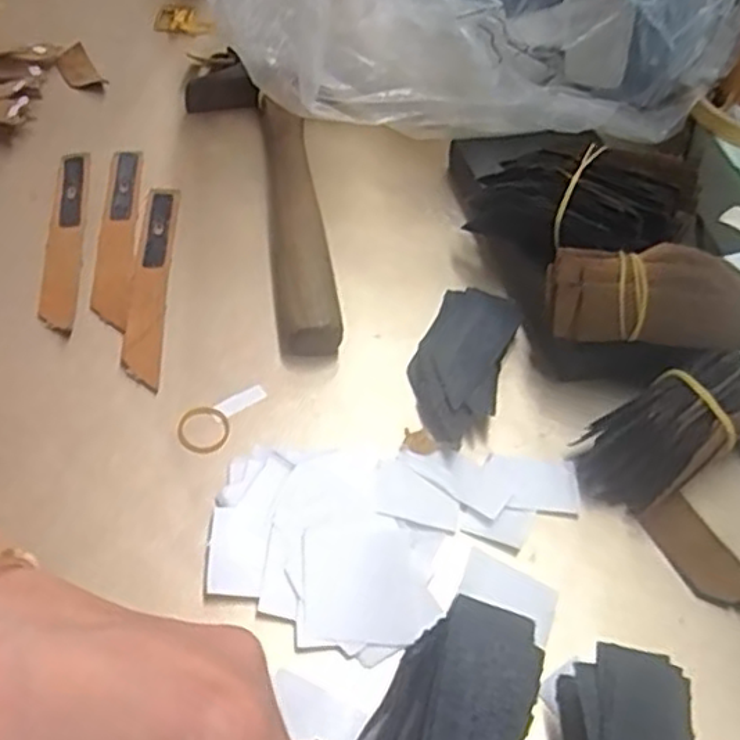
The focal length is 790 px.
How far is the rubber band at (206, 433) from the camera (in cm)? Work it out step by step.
Edges: (175, 430), (231, 430)
Real span ≈ 2.2 cm
Apparent span = 231 - 175 = 56 px
Depth = focal length · real span / apparent span = 790 · 2.2 / 56 = 31.0 cm
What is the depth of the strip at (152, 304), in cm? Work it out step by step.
Edges: (158, 189), (138, 384)
Real span ≈ 9.1 cm
Apparent span = √((158 - 138)² + (384 - 189)²) = 196 px
Depth = focal length · real span / apparent span = 790 · 9.1 / 196 = 36.7 cm
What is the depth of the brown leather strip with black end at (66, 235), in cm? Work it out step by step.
Edges: (77, 154), (53, 331)
Real span ≈ 8.7 cm
Apparent span = √((77 - 53)² + (331 - 154)²) = 179 px
Depth = focal length · real span / apparent span = 790 · 8.7 / 179 = 38.4 cm
